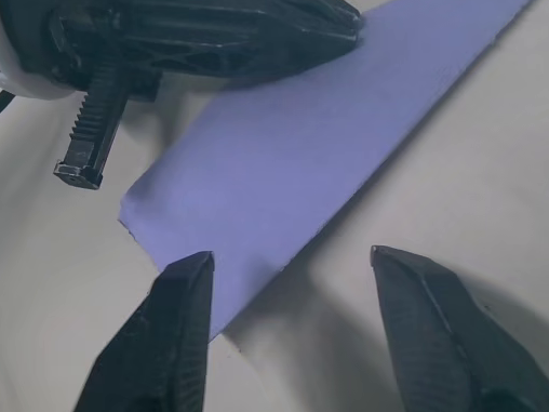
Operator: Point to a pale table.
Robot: [518, 143]
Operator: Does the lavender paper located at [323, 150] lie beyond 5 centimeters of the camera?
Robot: yes
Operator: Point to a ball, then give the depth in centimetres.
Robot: I can't spot any ball.
